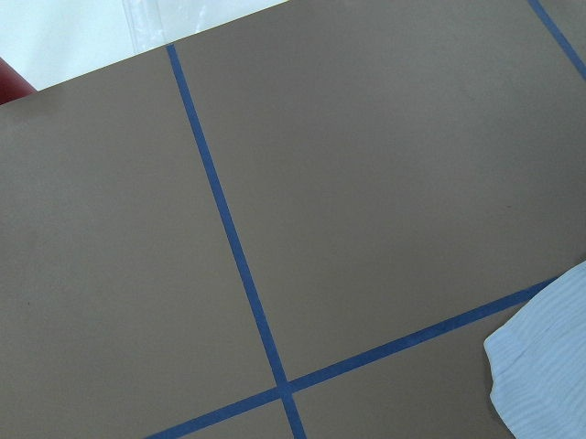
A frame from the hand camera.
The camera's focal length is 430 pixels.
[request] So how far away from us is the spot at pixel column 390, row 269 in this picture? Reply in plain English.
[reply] From the viewpoint of this photo, the spot at pixel column 390, row 269 is 0.395 m away.
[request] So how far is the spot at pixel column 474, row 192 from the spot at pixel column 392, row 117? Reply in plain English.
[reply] The segment joining the spot at pixel column 474, row 192 and the spot at pixel column 392, row 117 has a length of 0.112 m.
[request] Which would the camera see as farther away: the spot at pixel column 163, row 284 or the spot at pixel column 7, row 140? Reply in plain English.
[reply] Of the spot at pixel column 163, row 284 and the spot at pixel column 7, row 140, the camera is farther from the spot at pixel column 7, row 140.
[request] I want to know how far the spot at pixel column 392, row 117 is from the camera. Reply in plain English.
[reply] The depth of the spot at pixel column 392, row 117 is 0.442 m.
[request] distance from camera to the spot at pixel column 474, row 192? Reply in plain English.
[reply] From the lens, the spot at pixel column 474, row 192 is about 0.411 m away.
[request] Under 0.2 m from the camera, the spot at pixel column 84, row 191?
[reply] no
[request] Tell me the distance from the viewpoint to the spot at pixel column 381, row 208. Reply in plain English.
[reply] Seen from the camera, the spot at pixel column 381, row 208 lies at a depth of 0.413 m.
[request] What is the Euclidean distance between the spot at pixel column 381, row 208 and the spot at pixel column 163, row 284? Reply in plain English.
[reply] Taking depth into account, the spot at pixel column 381, row 208 and the spot at pixel column 163, row 284 are 0.222 m apart.
